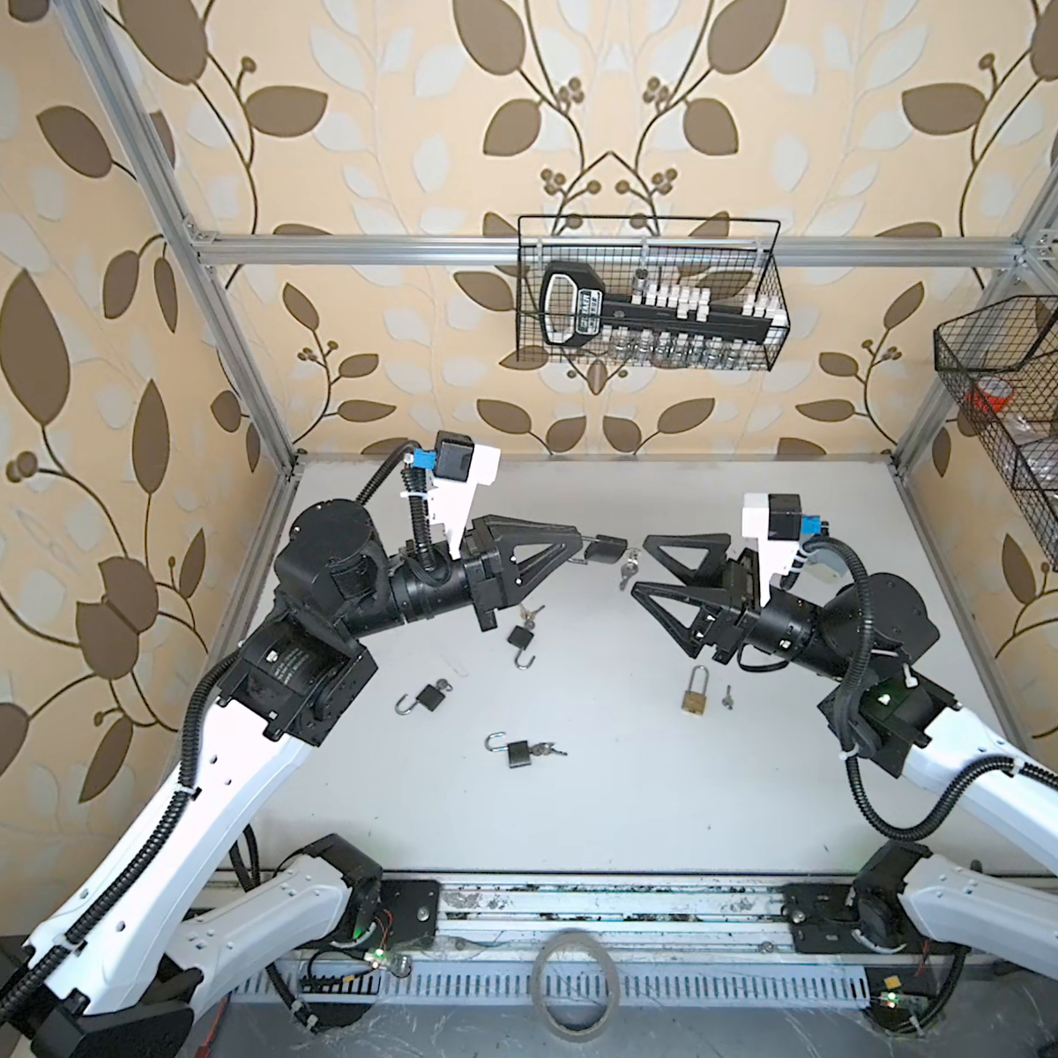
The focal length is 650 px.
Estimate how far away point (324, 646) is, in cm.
47.6
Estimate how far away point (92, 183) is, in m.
0.776
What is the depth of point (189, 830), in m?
0.406
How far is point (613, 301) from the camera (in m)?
0.851
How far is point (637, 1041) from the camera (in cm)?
68.2
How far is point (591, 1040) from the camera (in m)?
0.658
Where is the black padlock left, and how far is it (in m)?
(428, 697), 0.932 m
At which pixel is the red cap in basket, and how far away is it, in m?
(994, 394), 0.892 m
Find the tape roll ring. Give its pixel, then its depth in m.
(573, 937), 0.742 m
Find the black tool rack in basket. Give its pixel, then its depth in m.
(651, 319), 0.865 m
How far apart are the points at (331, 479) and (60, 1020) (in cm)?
94.6
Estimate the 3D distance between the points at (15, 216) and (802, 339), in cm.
104.4
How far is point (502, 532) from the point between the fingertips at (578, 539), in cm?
7.2
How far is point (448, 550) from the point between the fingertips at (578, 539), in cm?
11.4
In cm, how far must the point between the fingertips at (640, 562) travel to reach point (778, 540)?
12.3
